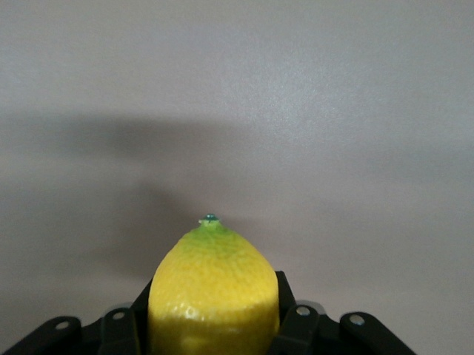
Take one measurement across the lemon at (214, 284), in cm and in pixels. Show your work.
Actual size ≈ 5.4 cm
Endpoints: (151, 284), (277, 284)
Size in the image = 277 − 151 = 126 px
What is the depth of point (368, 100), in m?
0.227
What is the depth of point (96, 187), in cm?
23.2
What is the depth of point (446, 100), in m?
0.230
